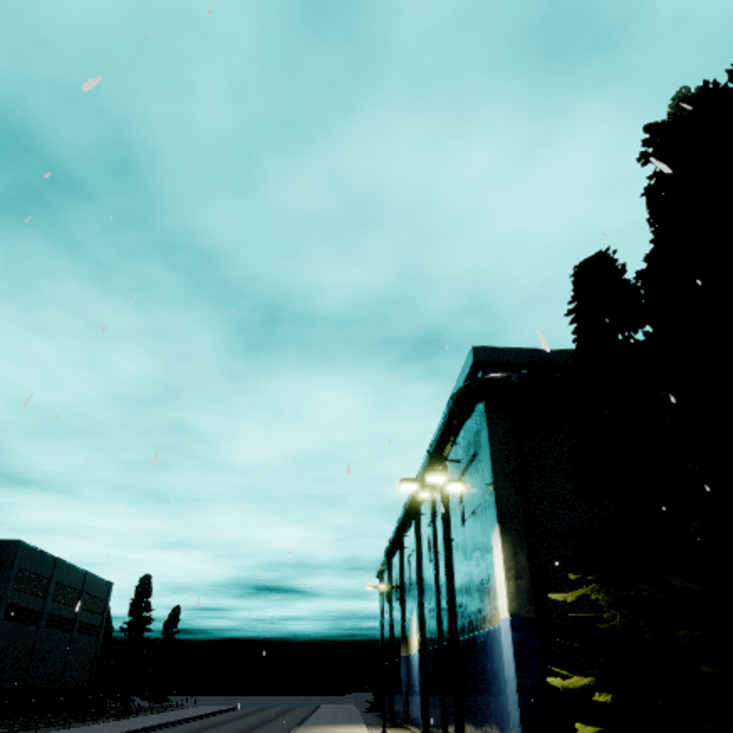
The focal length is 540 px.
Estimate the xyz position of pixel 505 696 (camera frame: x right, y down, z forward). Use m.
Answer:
(5.20, 12.40, 18.76)

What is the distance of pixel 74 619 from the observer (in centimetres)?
6016

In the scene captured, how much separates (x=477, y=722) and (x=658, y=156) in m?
22.6

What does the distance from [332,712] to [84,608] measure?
32.4 metres

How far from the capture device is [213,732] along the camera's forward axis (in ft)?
124

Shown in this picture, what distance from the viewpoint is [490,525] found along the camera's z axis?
2025cm

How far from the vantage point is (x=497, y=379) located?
70.5ft

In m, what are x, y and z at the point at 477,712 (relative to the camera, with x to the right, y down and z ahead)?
(4.91, 15.37, 22.20)

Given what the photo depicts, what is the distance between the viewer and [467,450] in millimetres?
26599

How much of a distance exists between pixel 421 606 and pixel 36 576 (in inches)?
1610

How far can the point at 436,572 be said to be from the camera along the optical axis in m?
18.0

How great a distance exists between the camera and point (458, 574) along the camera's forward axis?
26.9 meters

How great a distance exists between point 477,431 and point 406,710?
29615 millimetres

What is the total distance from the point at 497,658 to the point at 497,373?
11.3 m

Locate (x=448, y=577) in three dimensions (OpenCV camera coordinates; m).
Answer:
(4.44, 11.52, 27.71)

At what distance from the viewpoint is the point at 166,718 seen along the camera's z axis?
47942 mm

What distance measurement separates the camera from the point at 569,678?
13.5 m
